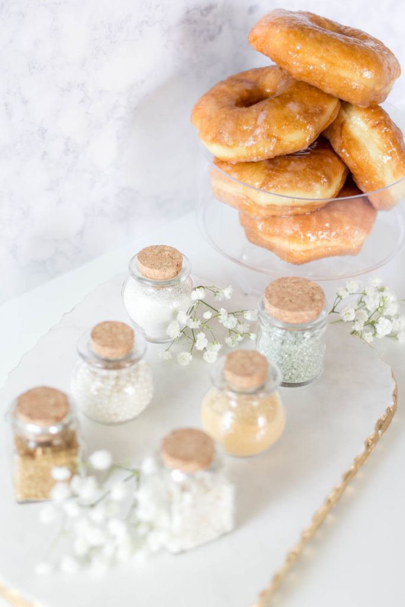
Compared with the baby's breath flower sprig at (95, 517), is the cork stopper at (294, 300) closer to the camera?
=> nope
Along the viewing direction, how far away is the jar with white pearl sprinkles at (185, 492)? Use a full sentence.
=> The z-distance from the camera to the jar with white pearl sprinkles at (185, 492) is 0.434 m.
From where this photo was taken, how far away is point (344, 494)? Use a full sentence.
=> Measured from the camera, point (344, 494) is 0.498 m away.
